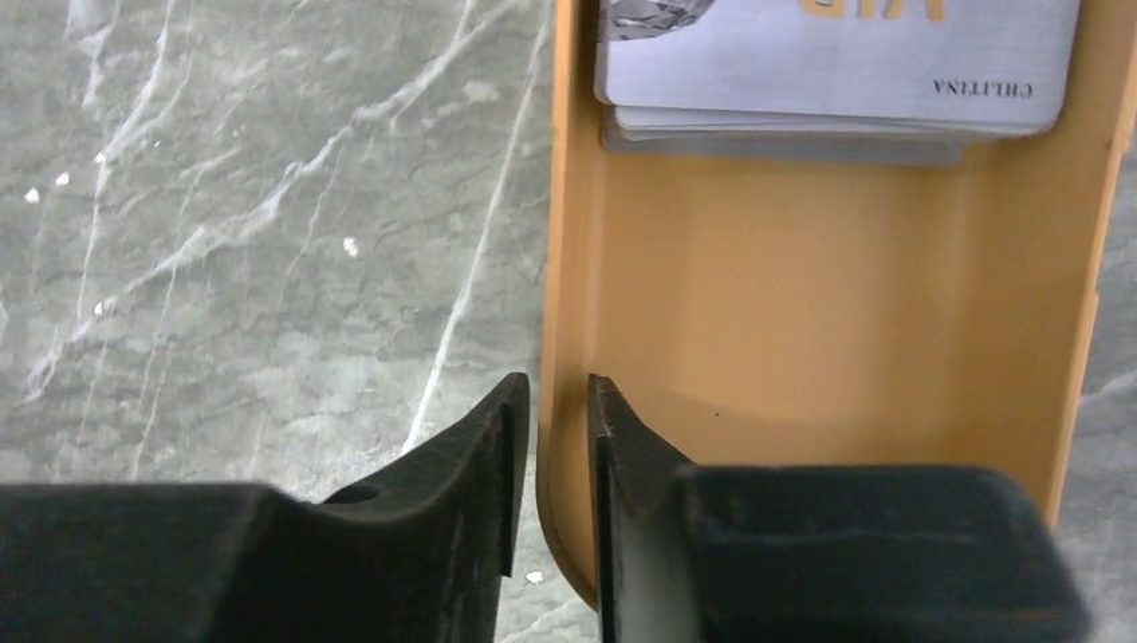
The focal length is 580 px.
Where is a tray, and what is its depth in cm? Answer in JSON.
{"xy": [826, 311], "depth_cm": 15.1}
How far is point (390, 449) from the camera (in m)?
0.17
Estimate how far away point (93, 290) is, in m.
0.17
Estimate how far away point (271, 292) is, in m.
0.16
